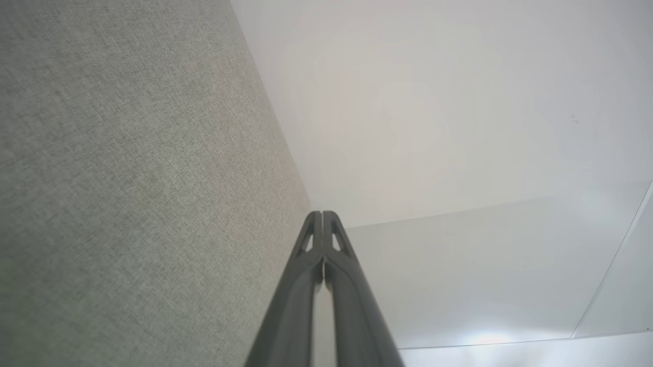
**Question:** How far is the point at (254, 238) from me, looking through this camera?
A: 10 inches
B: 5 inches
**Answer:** A: 10 inches

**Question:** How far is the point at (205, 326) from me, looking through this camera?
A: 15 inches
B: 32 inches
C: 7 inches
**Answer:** C: 7 inches

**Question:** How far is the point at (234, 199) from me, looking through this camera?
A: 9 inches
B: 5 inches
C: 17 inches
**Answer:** A: 9 inches

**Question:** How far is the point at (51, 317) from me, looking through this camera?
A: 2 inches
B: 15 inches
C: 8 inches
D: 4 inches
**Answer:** D: 4 inches

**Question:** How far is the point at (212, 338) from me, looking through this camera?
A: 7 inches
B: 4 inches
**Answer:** A: 7 inches

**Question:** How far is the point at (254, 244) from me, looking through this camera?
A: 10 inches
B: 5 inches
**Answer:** A: 10 inches

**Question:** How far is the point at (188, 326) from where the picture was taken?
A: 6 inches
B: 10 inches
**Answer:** A: 6 inches

